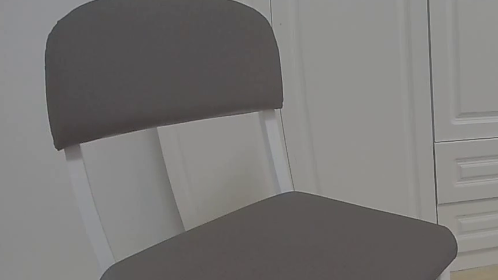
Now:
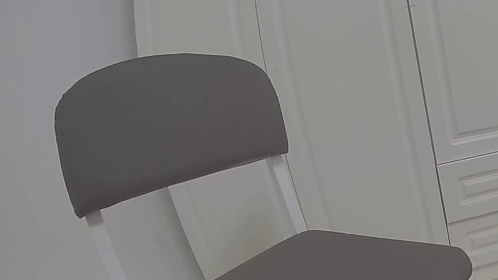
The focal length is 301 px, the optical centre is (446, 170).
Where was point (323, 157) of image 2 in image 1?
[320, 119]
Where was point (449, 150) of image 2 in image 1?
[449, 128]
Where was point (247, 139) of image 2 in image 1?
[241, 88]
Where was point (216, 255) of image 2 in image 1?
[198, 205]
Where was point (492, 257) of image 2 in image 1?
[478, 244]
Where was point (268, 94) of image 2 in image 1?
[270, 44]
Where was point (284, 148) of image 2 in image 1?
[279, 103]
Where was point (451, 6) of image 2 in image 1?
out of view
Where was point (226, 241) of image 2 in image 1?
[210, 194]
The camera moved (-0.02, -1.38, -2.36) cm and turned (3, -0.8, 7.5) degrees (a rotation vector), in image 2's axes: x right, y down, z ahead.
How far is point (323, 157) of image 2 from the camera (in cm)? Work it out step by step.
Match in image 1: (320, 119)
Lens distortion: too large to triangulate
Estimated depth ≈ 77.5 cm
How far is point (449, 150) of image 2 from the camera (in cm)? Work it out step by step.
Match in image 1: (449, 128)
Lens distortion: small
Without the rotation = (449, 128) rotated by (-3, 0.8, -7.5) degrees = (449, 144)
Parallax in y = 144 - 150 = -6 px, too small to triangulate
Estimated depth ≈ 84.9 cm
